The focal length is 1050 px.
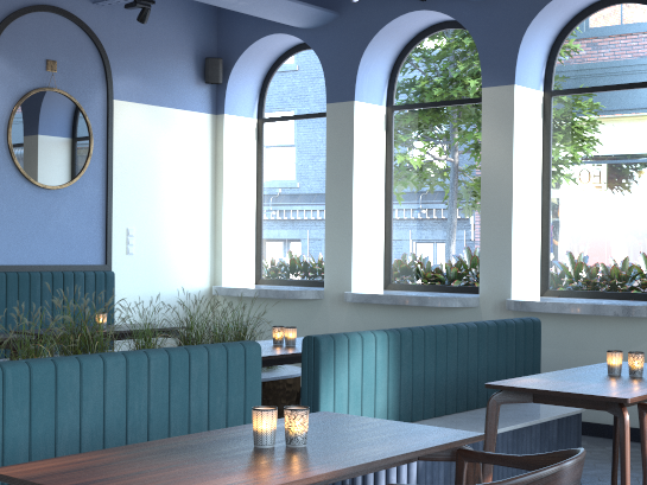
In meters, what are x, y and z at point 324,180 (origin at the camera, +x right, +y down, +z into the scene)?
(0.01, -0.59, 10.15)

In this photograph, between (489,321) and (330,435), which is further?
(489,321)

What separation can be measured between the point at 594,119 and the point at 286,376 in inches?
127

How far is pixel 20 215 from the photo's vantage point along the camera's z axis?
866cm

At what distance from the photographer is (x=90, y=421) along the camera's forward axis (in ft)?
12.9

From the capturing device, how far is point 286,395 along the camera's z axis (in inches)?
294

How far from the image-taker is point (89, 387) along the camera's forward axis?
392 centimetres

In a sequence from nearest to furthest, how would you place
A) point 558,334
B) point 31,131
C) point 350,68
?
point 558,334
point 31,131
point 350,68

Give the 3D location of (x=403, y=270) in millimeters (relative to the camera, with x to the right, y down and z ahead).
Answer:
(721, 259, 9547)

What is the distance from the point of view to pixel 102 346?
667cm

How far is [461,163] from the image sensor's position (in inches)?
361

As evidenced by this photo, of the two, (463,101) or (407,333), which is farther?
(463,101)

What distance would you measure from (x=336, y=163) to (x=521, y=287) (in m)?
2.08

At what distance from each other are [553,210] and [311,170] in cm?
263

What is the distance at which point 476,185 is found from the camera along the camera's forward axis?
357 inches

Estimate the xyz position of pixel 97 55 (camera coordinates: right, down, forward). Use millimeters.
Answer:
(-1981, -1646, 9266)

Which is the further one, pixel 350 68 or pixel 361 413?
pixel 350 68

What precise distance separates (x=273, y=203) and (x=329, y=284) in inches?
57.5

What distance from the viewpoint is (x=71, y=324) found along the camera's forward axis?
22.2 ft

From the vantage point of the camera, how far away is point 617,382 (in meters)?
4.94

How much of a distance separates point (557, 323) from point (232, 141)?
3940 mm

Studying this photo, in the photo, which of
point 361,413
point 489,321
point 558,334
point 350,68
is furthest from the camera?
point 350,68

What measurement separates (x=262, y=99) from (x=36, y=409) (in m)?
7.22
